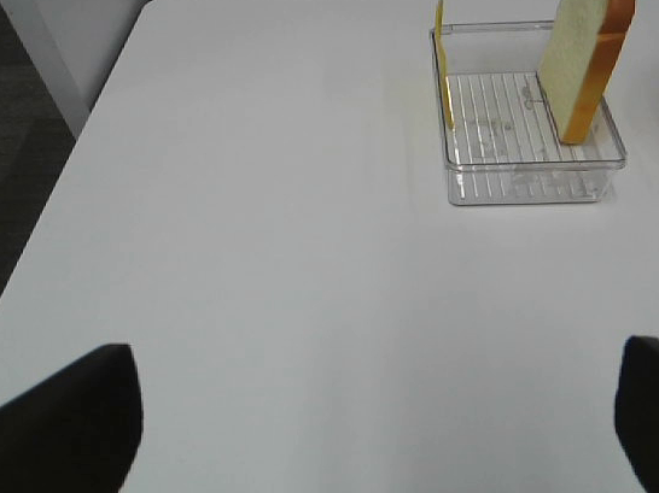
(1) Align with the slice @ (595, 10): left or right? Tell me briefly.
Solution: right
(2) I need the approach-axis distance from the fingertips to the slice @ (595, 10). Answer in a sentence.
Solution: The slice @ (595, 10) is 37.2 centimeters ahead.
